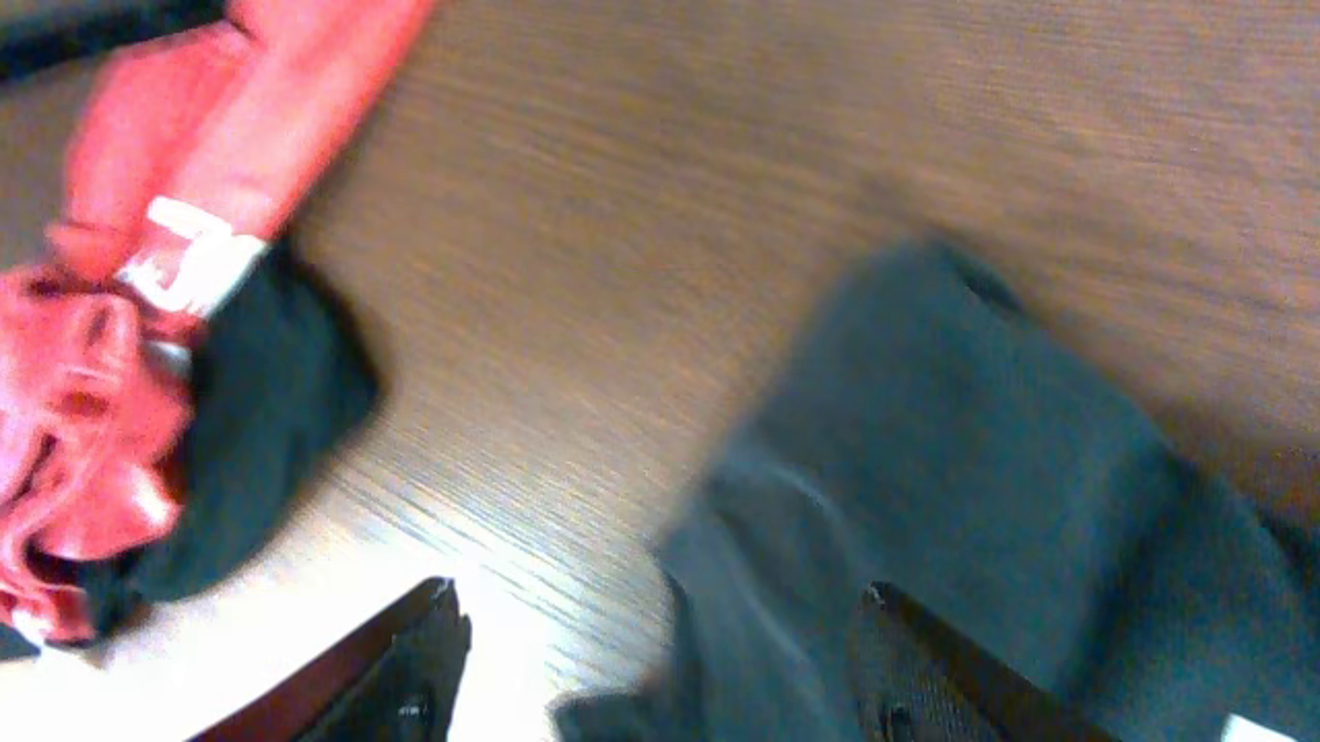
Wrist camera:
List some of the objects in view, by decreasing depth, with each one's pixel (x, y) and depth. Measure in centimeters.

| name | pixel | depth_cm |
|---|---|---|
| red cloth | [190, 151] | 33.3 |
| black cloth | [281, 374] | 30.2 |
| black cloth | [925, 437] | 18.5 |

